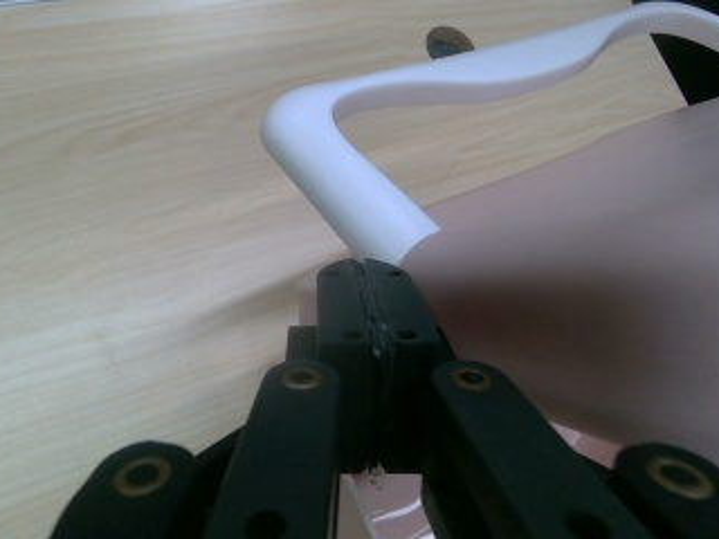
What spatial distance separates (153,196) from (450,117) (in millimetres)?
245

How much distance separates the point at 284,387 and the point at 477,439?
0.089 feet

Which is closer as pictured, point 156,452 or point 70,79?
point 156,452

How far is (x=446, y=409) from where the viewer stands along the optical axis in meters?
0.069

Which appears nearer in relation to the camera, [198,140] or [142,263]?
[142,263]

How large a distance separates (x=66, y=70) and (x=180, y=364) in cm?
21.0

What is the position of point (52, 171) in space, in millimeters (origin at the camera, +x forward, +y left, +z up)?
(287, 192, 61)

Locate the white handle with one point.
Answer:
(342,169)

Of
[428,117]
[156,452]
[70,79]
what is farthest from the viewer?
[428,117]

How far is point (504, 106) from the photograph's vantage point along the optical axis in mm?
435

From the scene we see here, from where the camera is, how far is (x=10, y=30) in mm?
299

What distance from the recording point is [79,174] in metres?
0.293

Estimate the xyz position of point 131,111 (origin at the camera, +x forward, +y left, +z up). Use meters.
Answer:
(0.316, 0.154, 0.107)

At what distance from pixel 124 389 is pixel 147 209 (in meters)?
0.113

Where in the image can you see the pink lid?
[625, 279]

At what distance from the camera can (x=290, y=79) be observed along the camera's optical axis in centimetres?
36.6

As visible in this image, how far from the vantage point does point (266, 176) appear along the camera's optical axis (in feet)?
1.113

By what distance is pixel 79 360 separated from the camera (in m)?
0.267

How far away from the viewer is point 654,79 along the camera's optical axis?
1.700 ft
